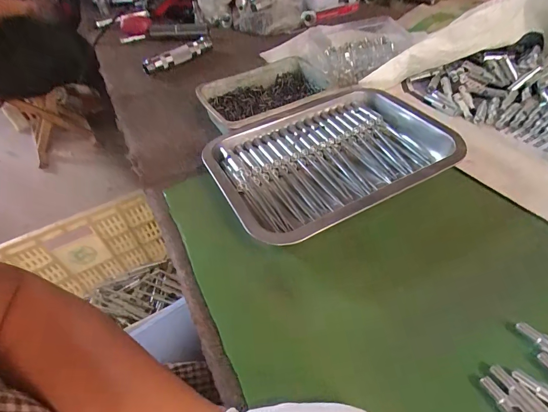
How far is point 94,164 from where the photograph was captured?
1397 millimetres

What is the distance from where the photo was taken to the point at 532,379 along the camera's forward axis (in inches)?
9.18

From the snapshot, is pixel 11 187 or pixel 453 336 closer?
pixel 453 336

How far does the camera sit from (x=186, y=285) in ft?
1.067

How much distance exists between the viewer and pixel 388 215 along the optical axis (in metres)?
0.344

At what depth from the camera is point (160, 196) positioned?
0.400m

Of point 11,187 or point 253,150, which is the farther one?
point 11,187

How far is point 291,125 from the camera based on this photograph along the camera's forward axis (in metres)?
0.448

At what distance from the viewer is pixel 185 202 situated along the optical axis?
38.6cm

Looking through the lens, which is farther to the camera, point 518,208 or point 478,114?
point 478,114

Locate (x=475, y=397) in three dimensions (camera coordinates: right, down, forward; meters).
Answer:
(0.141, 0.134, 0.237)

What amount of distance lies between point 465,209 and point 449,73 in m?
0.267

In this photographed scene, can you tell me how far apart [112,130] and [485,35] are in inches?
54.78

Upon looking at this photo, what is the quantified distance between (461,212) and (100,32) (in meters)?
0.816

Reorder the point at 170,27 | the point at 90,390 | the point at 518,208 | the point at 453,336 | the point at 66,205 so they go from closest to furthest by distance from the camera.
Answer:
the point at 90,390, the point at 453,336, the point at 518,208, the point at 170,27, the point at 66,205

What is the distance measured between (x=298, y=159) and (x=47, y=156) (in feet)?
4.559

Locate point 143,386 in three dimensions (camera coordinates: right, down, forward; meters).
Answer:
(-0.092, 0.127, 0.239)

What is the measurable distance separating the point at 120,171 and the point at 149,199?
1.111m

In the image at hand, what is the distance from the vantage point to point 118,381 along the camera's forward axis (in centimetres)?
24.2

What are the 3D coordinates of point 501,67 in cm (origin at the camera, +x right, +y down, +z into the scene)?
(33.4, -20.3, 49.7)

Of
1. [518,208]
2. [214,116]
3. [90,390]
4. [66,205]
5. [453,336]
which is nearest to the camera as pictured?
[90,390]

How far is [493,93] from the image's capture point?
47.2 cm

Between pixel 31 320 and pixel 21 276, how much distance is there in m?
0.045
